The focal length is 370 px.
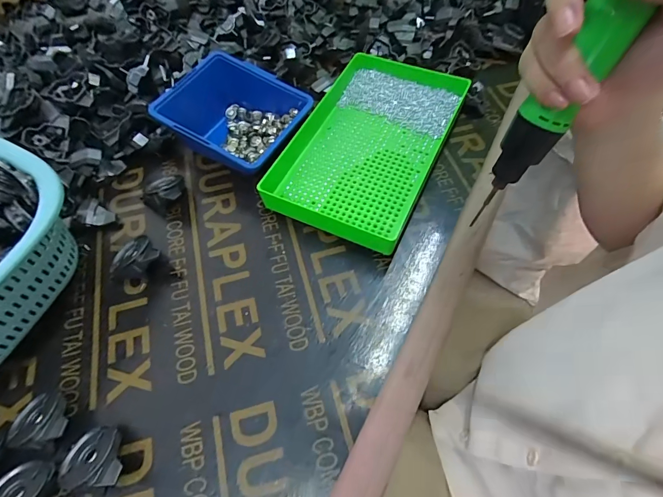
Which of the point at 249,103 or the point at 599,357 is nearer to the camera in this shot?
the point at 599,357

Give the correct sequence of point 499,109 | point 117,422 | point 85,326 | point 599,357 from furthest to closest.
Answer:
point 499,109
point 85,326
point 117,422
point 599,357

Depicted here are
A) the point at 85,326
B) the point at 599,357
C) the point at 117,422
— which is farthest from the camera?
the point at 85,326

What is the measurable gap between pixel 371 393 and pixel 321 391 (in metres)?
0.041

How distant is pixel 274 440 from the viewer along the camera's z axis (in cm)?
29.2

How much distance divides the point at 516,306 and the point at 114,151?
3.489ft

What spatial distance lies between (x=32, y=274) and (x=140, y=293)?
84 mm

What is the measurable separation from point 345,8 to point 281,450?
557 mm

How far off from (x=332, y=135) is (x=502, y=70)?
265 millimetres

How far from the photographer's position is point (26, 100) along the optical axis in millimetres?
409

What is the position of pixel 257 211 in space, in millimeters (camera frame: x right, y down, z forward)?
(-80, -40, 404)

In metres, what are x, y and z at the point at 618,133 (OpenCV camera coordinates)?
(0.207, -0.083, 0.269)

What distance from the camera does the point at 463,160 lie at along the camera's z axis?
42.8 cm

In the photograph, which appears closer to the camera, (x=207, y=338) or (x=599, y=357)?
(x=599, y=357)

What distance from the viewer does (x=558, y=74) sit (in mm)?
211

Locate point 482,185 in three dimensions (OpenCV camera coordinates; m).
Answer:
(0.160, -0.067, 0.394)

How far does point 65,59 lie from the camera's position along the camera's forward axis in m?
0.430

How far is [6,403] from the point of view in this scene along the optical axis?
0.312 meters

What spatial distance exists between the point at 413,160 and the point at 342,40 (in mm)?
219

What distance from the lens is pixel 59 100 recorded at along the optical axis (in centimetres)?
41.8

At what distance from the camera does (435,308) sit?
338mm

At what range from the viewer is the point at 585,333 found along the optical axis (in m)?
0.276

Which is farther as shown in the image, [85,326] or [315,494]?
[85,326]
